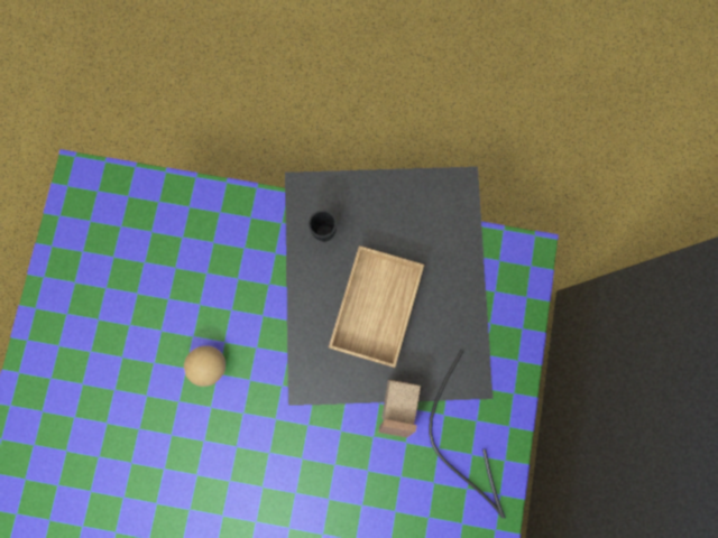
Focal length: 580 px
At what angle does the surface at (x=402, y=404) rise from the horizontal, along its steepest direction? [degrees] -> 0 deg
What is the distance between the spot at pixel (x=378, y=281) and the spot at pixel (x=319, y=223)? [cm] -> 14.5 centimeters
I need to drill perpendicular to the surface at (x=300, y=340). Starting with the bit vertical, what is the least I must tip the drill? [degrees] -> 0 deg
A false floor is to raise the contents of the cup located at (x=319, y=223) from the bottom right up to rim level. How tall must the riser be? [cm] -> 7.1 centimeters
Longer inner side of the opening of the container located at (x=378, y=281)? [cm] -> 17.0 centimeters
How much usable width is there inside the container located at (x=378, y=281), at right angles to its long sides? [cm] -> 10.5 centimeters
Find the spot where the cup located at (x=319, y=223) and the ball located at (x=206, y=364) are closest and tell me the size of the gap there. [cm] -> 24.7 centimeters
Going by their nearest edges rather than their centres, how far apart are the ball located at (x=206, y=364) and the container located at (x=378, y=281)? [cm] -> 17.4 centimeters
